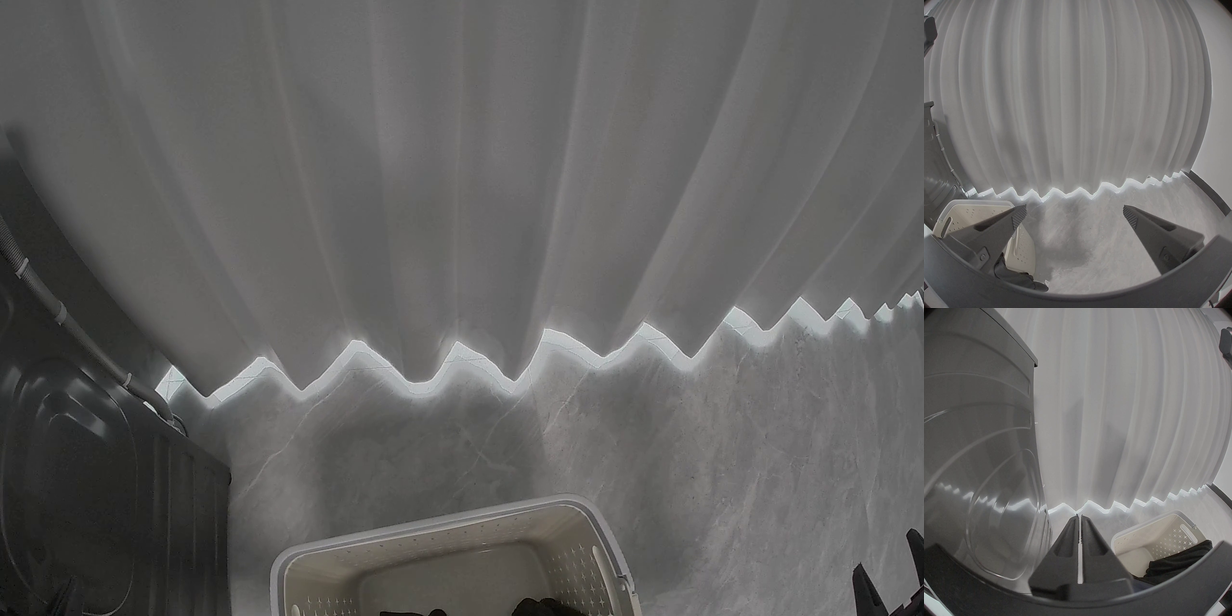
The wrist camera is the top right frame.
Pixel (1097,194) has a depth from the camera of 32 inches.
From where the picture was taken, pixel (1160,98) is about 21 inches away.
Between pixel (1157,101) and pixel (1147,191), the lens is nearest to pixel (1157,101).
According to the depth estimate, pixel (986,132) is 21 inches from the camera.
